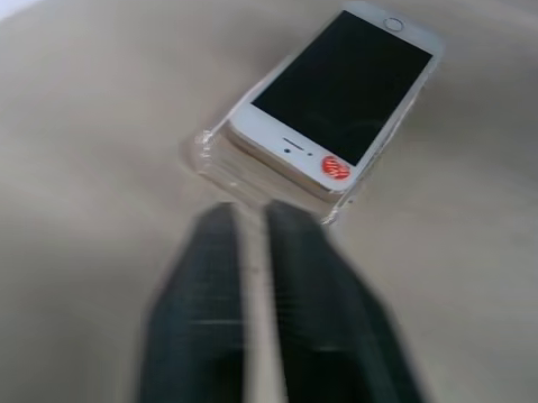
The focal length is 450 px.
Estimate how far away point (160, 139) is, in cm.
16.4
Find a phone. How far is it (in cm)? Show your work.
Position in the image: (318, 117)
Edge pixels: (290, 56), (392, 128)
Span in the image = sqrt((392 - 290)^2 + (128 - 56)^2) = 125 px
Real span ≈ 5.2 cm
Distance = focal length * real span / span in the image = 450 * 5.2 / 125 = 18.7 cm
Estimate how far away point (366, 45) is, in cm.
20.2
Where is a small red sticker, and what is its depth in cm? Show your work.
Position in the image: (333, 167)
Edge pixels: (323, 159), (346, 178)
Span in the image = sqrt((346 - 323)^2 + (178 - 159)^2) = 30 px
Real span ≈ 1.1 cm
Distance = focal length * real span / span in the image = 450 * 1.1 / 30 = 16.5 cm
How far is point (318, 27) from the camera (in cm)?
22.0
